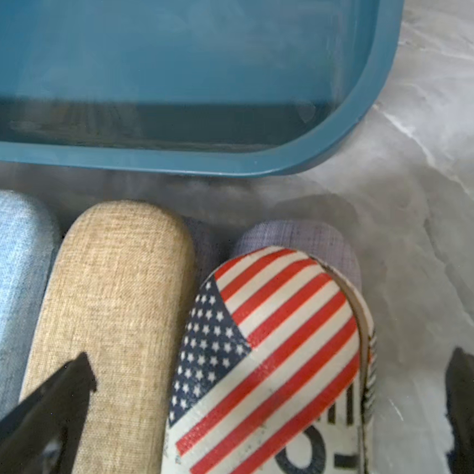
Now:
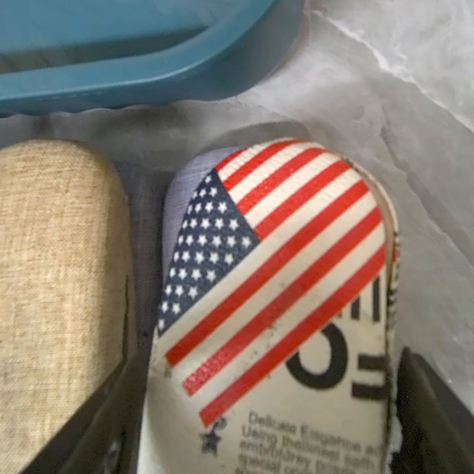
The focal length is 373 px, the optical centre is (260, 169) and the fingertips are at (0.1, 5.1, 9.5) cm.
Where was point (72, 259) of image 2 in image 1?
[151, 312]
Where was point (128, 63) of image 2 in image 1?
[205, 156]
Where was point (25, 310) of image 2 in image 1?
[108, 351]
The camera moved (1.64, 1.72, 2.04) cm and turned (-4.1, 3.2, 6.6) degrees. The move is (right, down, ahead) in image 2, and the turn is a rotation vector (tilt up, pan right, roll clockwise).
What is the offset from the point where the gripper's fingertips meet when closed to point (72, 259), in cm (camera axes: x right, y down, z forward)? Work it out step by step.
Match in image 1: (151, 312)
Lens distortion: small
With the camera's turn undone = (151, 312) rotated by (4.1, -3.2, -6.6) degrees = (147, 297)
Parallax in x = 147 - 72 = 75 px
Pixels from centre = 147 - 260 = -113 px
Depth = (focal length * move right - pixels from centre * move ahead) / parallax = (373 * 1.64 - (-113) * 2.04) / 75 = (611.72 - (-230.52)) / 75 = 842.24 / 75 = 11.2 cm
Right of the camera ≈ -5.7 cm
Down from the camera ≈ 2.5 cm
From the fingertips = (right, down, depth) - fingertips = (-5.7, 2.5, 11.2) - (0.1, 5.1, 9.5) = (-5.8, -2.6, 1.7) cm
Between the fingers? no
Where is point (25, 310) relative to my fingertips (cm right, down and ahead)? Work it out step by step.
Match in image 1: (108, 351)
Lens distortion: small
With the camera's turn undone = (108, 351) rotated by (4.1, -3.2, -6.6) degrees = (109, 340)
Parallax in x = 109 - 25 = 84 px
Pixels from centre = 109 - 260 = -151 px
Depth = (focal length * move right - pixels from centre * move ahead) / parallax = (373 * 1.64 - (-151) * 2.04) / 84 = (611.72 - (-308.04)) / 84 = 919.76 / 84 = 10.9 cm
Right of the camera ≈ -6.9 cm
Down from the camera ≈ 3.9 cm
From the fingertips = (right, down, depth) - fingertips = (-6.9, 3.9, 10.9) - (0.1, 5.1, 9.5) = (-7.0, -1.2, 1.4) cm
Between the fingers? no
